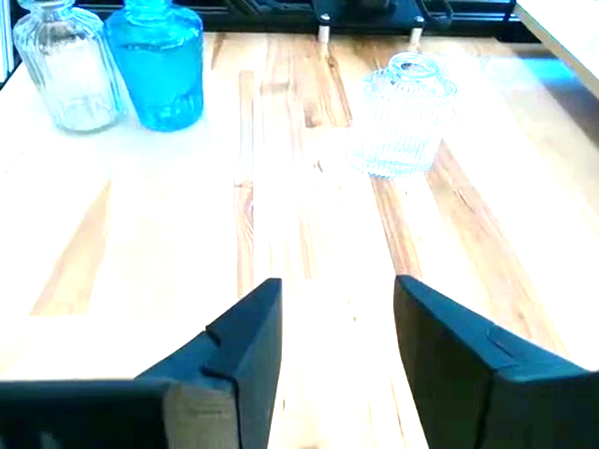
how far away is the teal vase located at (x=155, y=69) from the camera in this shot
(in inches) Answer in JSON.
{"value_in": 11.5}
